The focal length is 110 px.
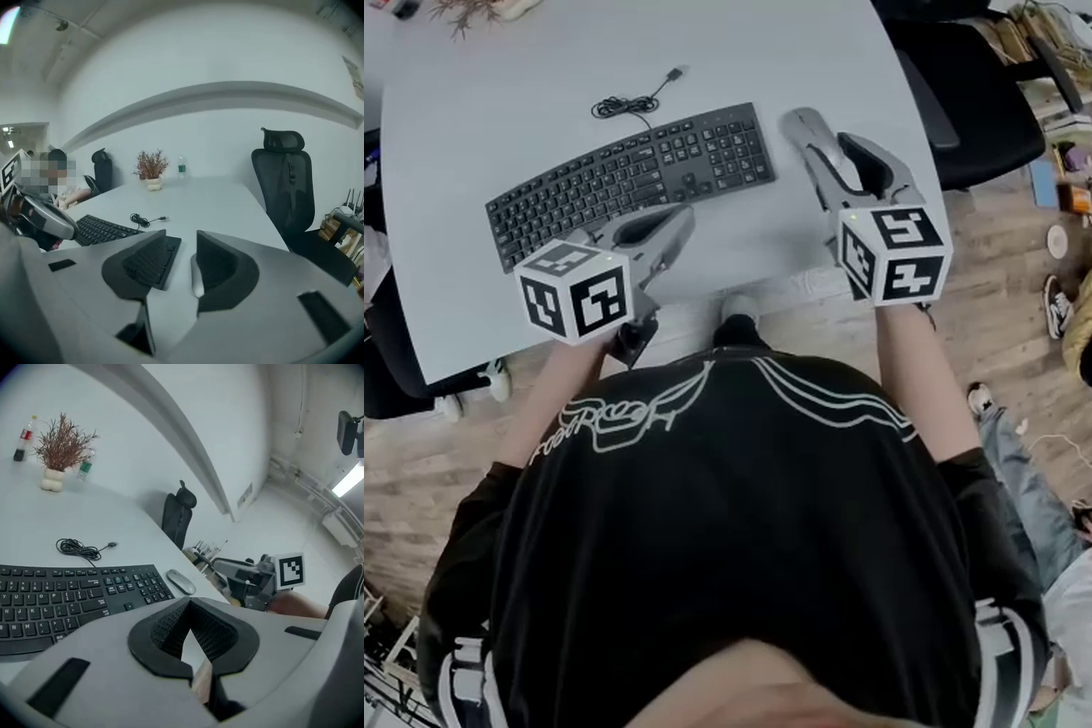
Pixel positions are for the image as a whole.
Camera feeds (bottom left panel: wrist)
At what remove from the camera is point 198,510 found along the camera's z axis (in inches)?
61.69

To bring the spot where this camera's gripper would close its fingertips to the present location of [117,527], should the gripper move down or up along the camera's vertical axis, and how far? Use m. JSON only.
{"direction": "up", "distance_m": 0.124}

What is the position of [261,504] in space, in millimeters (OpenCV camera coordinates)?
(2085, -1082, 2304)

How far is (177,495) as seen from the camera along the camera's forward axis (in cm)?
80.5

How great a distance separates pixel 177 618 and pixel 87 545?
0.271 m

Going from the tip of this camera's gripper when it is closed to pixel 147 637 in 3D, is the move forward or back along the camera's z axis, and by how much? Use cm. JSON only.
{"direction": "back", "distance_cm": 6.3}

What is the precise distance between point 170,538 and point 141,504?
0.428m

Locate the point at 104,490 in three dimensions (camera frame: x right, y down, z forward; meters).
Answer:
(-0.522, -0.368, 0.596)

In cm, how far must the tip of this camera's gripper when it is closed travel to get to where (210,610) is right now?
3.3

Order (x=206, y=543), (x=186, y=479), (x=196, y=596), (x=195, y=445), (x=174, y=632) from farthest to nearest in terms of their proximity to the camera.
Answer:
(x=206, y=543), (x=186, y=479), (x=195, y=445), (x=196, y=596), (x=174, y=632)

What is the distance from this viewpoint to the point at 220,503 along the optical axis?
1804 millimetres

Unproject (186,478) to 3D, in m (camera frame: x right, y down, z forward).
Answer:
(0.043, -0.720, 1.040)

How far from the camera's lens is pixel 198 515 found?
1658 millimetres

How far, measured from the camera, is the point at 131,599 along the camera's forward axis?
17.8 centimetres

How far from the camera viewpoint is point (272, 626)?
0.041 meters

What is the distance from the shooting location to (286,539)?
1919 millimetres

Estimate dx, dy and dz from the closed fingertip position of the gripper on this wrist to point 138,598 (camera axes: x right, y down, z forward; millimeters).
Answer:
(-100, 48, 81)

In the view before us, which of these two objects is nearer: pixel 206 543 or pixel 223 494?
pixel 223 494

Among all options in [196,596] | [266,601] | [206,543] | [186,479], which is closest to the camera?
[266,601]

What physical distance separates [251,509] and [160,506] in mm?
2542

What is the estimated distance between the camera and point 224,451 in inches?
33.70

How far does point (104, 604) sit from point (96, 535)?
0.211m

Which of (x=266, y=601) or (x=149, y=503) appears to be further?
(x=149, y=503)

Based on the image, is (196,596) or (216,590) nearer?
(196,596)

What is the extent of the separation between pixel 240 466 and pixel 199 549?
175.9cm

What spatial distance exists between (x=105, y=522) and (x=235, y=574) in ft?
1.407

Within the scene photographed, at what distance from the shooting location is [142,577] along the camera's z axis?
9.32 inches
